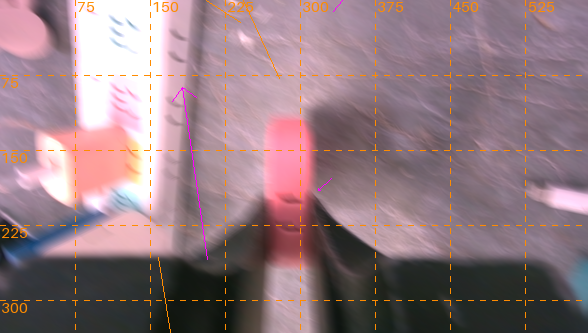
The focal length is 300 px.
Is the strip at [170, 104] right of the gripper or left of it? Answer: left
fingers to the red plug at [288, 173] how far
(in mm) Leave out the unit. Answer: 30
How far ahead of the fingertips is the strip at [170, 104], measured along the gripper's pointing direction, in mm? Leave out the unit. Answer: 73
